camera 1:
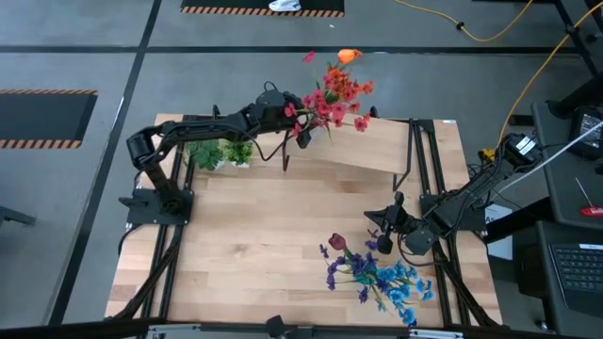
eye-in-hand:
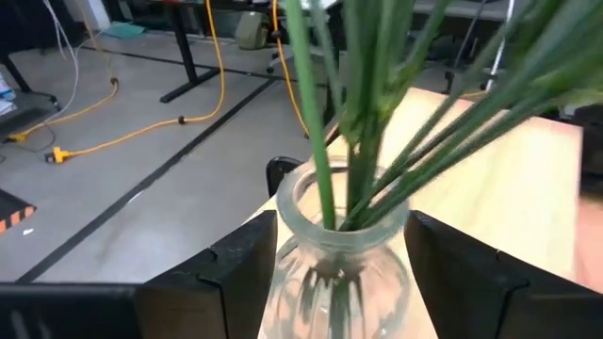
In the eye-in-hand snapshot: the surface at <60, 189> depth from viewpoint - 6.0 ft.
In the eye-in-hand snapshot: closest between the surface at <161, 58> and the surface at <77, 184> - The surface at <77, 184>.
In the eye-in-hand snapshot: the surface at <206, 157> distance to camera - 6.6 ft.
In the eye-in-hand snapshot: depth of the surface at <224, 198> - 5.6 ft.
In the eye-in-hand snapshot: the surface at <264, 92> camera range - 9.0 ft.
